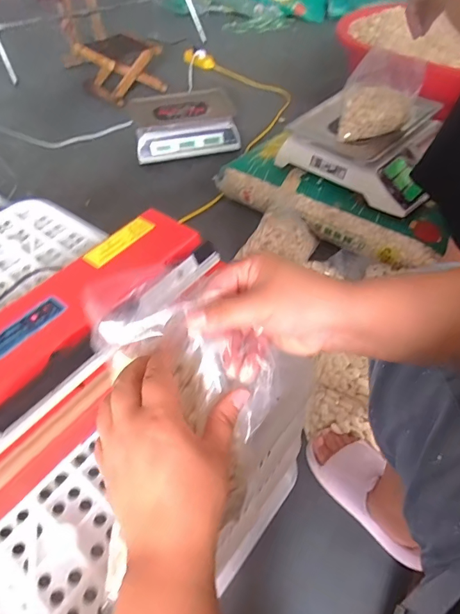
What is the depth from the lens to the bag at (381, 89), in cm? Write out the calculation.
Edges: (378, 46), (348, 142)
Physical size parallel to the image plane ~ 22.3 cm
Size in the image = sqrt((378 - 348)**2 + (142 - 46)**2) = 101 px
Focal length ~ 410 px
Depth = focal length * physical size / size in the image = 410 * 22.3 / 101 = 90.5 cm
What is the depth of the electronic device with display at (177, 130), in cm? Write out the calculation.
Edges: (136, 132), (233, 117)
Physical size parallel to the image plane ~ 33.7 cm
Size in the image = sqrt((233 - 136)**2 + (132 - 117)**2) = 98 px
Depth = focal length * physical size / size in the image = 410 * 33.7 / 98 = 141.0 cm
